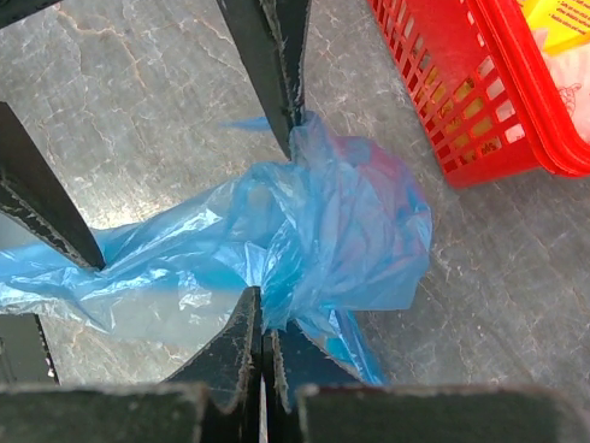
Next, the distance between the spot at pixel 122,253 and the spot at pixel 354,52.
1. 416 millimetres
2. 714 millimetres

1

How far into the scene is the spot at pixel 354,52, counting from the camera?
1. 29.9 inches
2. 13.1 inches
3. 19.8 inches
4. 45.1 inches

3

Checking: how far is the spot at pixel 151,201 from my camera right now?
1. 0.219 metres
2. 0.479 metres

2

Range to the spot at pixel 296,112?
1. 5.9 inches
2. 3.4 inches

1

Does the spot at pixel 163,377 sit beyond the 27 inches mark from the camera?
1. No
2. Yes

1

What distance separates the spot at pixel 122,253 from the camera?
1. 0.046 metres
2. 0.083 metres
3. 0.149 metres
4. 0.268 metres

3

